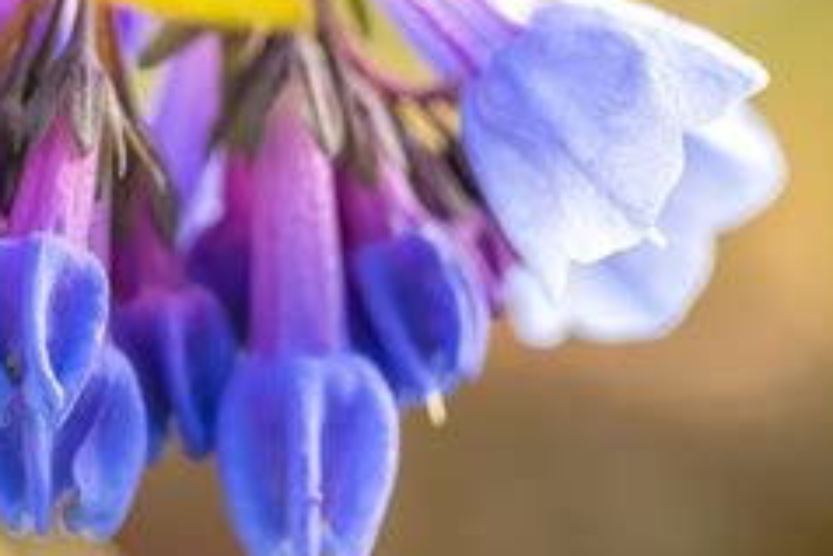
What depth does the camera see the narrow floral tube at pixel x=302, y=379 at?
Depth: 154 mm.
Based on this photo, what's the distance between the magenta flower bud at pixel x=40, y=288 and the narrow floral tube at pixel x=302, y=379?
I get 17 mm.
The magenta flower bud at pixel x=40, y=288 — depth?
141 mm or so.
